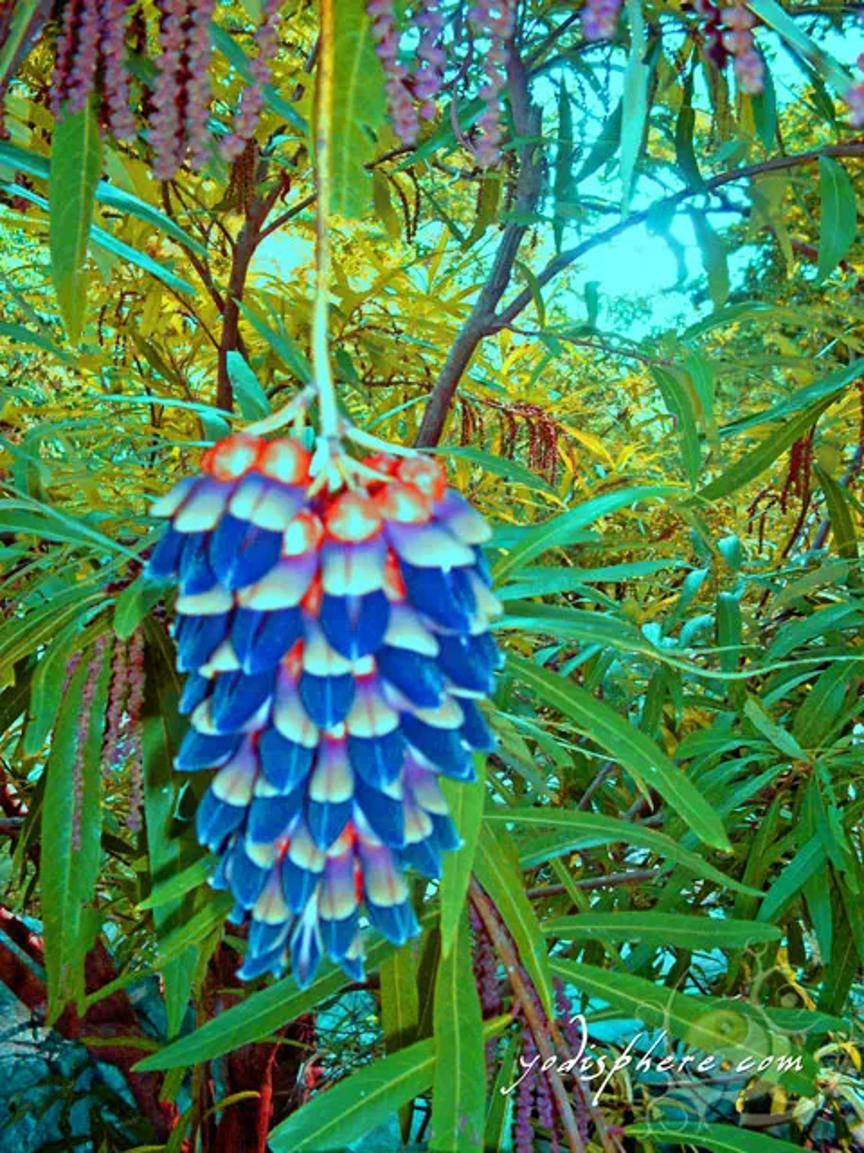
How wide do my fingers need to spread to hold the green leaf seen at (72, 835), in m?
About 0.02 m.
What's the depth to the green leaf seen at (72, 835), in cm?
About 62 cm.
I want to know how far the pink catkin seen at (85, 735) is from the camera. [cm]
About 64 cm.
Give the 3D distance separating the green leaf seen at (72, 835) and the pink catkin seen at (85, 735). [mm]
About 42 mm.
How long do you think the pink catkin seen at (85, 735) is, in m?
About 0.09 m.
